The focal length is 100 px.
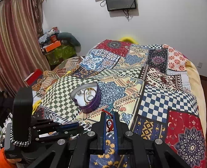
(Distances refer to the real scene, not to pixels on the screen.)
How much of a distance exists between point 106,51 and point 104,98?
0.43 meters

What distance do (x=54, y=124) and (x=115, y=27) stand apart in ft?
4.80

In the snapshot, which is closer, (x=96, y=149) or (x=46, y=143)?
(x=96, y=149)

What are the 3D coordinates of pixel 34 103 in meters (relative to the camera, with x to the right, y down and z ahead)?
(-0.563, 0.145, 0.620)

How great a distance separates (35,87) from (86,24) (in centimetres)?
125.0

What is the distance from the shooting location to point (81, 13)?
127.1 cm

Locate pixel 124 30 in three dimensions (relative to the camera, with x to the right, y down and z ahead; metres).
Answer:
(0.303, -0.798, 1.229)

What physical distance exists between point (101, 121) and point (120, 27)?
145.4cm

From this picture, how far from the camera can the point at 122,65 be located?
1.814ft

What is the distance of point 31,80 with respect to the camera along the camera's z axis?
3.350 feet

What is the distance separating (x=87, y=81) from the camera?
382 mm

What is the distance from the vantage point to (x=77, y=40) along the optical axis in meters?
1.63

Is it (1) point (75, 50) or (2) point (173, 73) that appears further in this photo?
(1) point (75, 50)

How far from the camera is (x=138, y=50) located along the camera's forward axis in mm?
642

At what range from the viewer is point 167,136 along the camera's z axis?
165 mm

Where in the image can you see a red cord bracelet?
(110, 123)

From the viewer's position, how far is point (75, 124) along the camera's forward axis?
201 mm

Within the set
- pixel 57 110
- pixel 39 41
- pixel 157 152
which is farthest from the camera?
pixel 39 41
